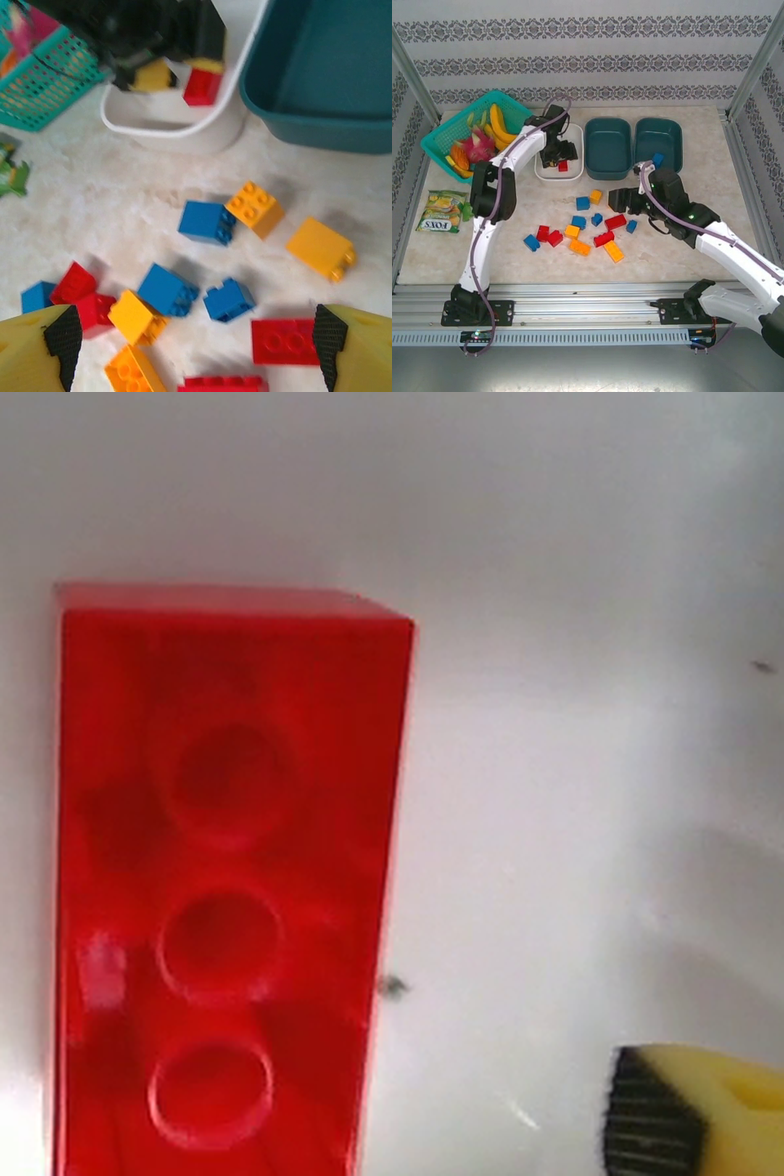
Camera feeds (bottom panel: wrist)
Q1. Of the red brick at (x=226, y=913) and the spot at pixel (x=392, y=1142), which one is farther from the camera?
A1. The spot at pixel (x=392, y=1142), I'd say.

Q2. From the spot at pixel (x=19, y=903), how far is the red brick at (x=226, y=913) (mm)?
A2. That's roughly 30 millimeters.

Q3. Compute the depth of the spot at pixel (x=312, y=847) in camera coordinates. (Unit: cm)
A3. It's about 9.9 centimeters away.

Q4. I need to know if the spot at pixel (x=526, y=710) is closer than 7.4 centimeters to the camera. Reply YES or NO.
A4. NO

